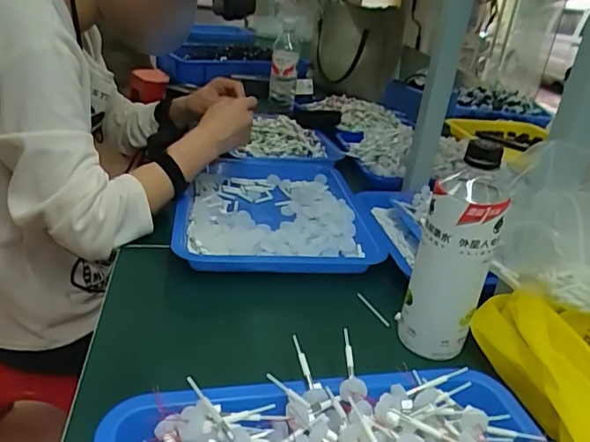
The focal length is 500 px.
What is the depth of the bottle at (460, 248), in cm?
47.8
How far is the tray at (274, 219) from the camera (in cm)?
74.0
